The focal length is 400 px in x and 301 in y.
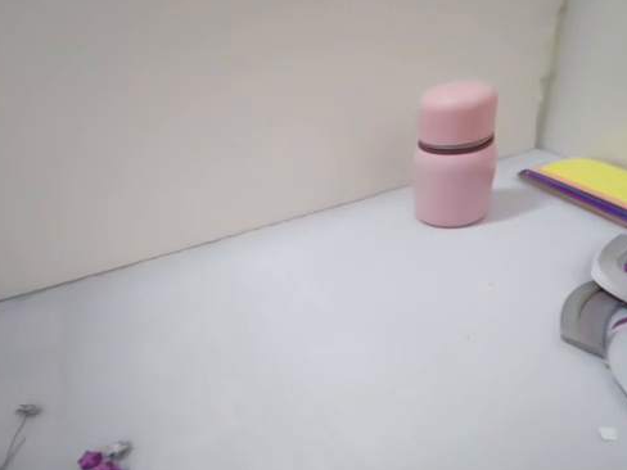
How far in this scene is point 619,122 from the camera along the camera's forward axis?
1.476 feet

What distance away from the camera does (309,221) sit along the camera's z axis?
0.498 m

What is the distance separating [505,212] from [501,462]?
333 millimetres

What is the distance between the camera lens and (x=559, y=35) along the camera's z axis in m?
0.499

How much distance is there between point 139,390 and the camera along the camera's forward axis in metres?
0.302

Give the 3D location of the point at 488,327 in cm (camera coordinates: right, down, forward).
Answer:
(14.0, 9.9, 30.2)

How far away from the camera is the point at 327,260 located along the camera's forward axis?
416mm

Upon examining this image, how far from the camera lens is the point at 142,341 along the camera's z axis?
35.5 cm

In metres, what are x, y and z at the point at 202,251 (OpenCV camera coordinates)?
(-0.132, 0.029, 0.482)

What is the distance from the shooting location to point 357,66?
24.89 inches

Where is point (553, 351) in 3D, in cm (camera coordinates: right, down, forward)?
(17.6, 11.4, 27.2)

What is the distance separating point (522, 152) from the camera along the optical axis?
591 mm

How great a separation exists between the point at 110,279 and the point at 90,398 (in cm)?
19.2

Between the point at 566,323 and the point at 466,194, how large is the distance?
195 millimetres

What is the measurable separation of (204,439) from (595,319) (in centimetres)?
31.1

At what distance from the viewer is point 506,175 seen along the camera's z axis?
20.54 inches
